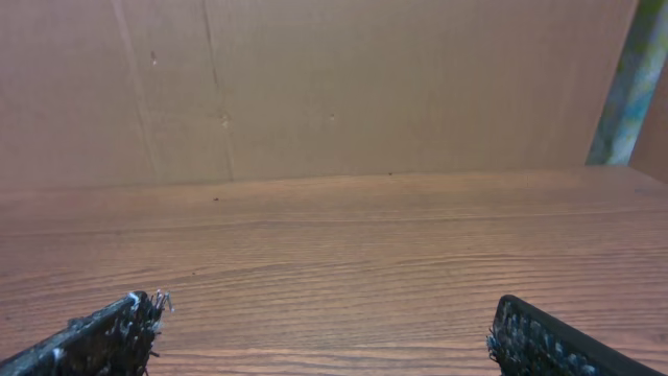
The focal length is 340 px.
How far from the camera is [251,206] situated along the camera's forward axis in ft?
1.801

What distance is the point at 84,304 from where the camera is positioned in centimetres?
36.3

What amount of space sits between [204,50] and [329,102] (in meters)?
0.222

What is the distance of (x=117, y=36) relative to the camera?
21.44 inches

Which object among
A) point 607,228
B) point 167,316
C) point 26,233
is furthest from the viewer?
point 26,233

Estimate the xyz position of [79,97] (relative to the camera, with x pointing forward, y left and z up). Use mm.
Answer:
(585, 438, 154)

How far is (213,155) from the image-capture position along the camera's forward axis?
627mm

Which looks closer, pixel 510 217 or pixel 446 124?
pixel 510 217

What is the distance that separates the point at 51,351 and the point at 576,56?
71.2cm

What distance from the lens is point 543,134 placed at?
60.7 cm

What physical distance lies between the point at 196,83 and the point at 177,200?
203 millimetres

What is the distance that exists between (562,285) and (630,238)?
15.4cm

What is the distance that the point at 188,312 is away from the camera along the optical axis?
344 mm

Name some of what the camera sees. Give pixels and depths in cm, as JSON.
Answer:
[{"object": "brown panel wall", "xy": [312, 85], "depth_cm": 57.5}]

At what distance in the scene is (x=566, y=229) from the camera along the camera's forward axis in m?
0.446

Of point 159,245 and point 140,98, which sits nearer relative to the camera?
point 159,245

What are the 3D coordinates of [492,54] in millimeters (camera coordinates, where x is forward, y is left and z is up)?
(553, -264, 216)

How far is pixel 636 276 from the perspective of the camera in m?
0.358
